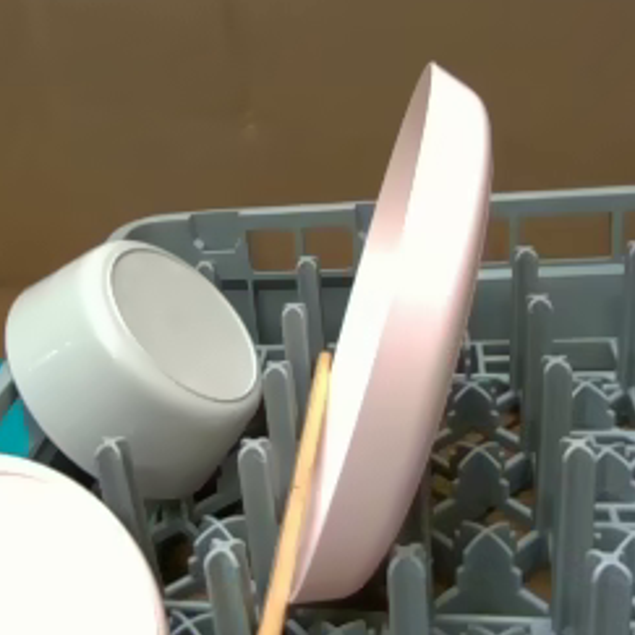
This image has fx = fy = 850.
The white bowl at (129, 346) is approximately 4.1 inches in width.
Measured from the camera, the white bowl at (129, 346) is 12.9 inches away.
